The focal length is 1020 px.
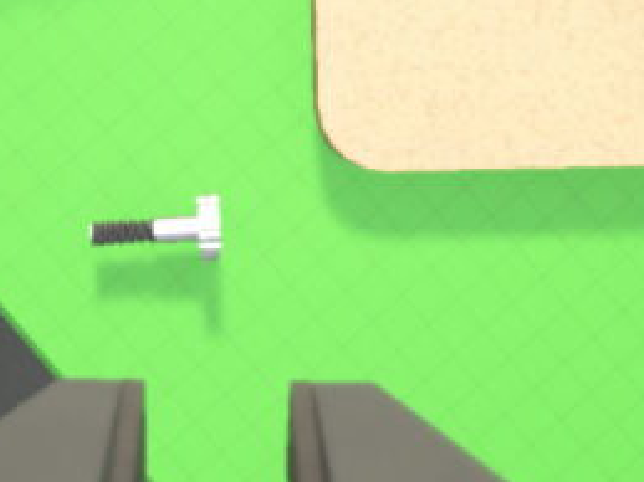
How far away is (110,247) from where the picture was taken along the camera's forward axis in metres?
0.227

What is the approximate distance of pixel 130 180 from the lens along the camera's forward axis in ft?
0.740

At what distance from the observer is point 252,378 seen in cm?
23.4

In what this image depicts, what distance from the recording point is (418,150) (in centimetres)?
22.3

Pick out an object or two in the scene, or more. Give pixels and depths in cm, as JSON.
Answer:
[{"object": "bolt", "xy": [165, 229], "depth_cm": 21.8}]

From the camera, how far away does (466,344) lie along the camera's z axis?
0.239 meters

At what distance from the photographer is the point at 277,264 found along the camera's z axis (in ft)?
0.761
